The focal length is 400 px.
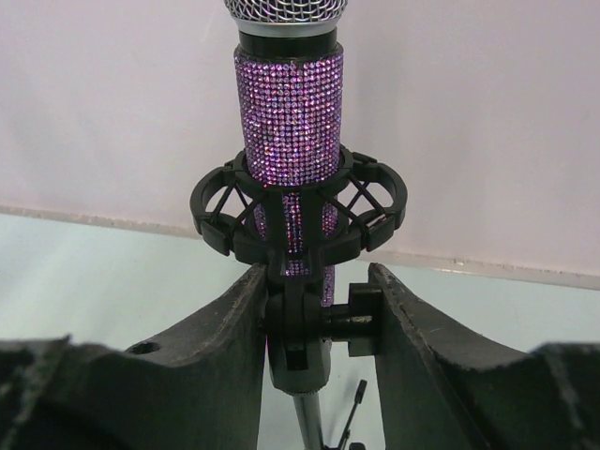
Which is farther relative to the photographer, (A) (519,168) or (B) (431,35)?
(A) (519,168)

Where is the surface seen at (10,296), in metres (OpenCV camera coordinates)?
(-0.394, 0.098, 0.566)

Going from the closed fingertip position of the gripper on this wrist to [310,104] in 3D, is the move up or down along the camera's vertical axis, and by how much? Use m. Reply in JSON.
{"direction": "up", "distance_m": 0.061}

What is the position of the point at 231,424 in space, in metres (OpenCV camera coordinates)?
(-0.013, 0.038, 0.077)

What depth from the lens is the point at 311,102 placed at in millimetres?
146

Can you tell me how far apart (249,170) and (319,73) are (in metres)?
0.050

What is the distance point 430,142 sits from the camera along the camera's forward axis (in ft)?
1.451

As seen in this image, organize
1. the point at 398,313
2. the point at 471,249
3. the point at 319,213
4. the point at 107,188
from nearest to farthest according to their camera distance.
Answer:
the point at 398,313 < the point at 319,213 < the point at 471,249 < the point at 107,188

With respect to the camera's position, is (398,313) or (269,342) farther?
(269,342)

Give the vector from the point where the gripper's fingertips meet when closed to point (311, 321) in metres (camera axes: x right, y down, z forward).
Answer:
(-0.004, 0.011, -0.028)

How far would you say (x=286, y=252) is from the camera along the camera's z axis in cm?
17.5

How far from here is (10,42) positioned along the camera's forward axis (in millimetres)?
472

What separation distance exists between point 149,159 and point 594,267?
0.621 metres

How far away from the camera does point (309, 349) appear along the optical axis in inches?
4.83

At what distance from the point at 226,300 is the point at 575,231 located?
526mm

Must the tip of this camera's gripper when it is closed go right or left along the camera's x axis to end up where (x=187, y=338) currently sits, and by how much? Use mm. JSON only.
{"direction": "left", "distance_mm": 30}

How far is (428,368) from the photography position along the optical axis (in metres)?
0.063

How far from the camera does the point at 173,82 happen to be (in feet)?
1.512

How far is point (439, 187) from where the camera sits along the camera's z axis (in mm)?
484

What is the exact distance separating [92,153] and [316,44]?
52.2cm

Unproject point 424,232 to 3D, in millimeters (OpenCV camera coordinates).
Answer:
(171, 11, 544)

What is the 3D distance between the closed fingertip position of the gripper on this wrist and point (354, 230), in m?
0.035

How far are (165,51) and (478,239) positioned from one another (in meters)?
0.445

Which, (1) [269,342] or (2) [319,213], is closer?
(1) [269,342]

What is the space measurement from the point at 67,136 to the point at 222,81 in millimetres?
260

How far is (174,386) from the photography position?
0.155ft

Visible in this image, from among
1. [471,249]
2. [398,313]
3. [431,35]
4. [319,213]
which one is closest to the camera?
[398,313]
